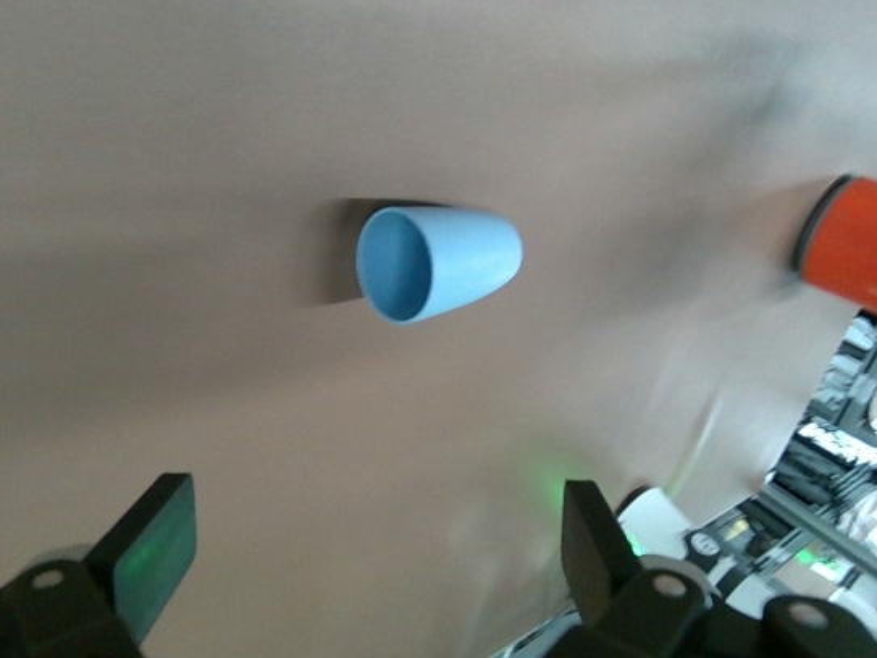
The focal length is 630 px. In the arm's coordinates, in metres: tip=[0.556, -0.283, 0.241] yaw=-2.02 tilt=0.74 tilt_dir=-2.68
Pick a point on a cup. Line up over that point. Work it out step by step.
Cup: at (433, 269)
Going straight down, the gripper lands at: (135, 215)
Gap right in the image ≈ 0.152 m
Gap up in the image ≈ -0.055 m
Image right, in the arm's axes = (cos(yaw), sin(yaw)) = (cos(-2.02), sin(-2.02)) = (-0.434, -0.901)
Image up, in the arm's axes = (-sin(yaw), cos(yaw)) = (0.901, -0.434)
Move = gap right × image right + gap up × image up = 0.152 × (-0.434, -0.901) + (-0.055) × (0.901, -0.434) = (-0.116, -0.113) m
Goal = tip + move = (0.556, -0.283) + (-0.116, -0.113) = (0.440, -0.396) m
Distance to move = √((-0.116)² + (-0.113)²) = 0.162 m
Lined up to begin with (within 0.02 m)? 0.162 ≥ 0.02, so no
